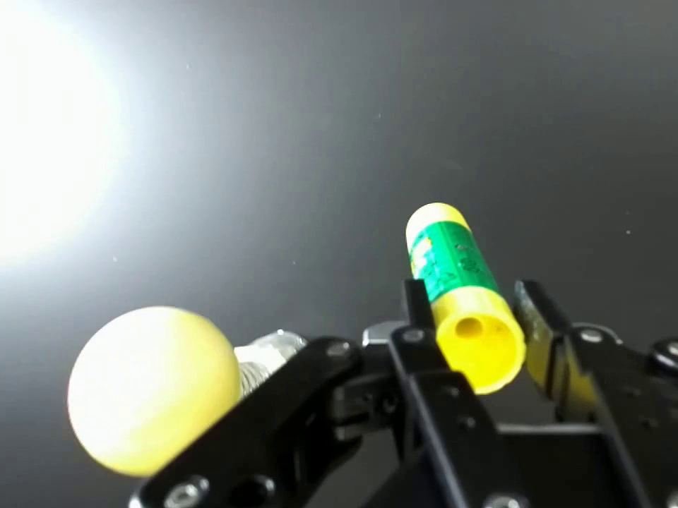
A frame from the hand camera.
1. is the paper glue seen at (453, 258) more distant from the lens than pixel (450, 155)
no
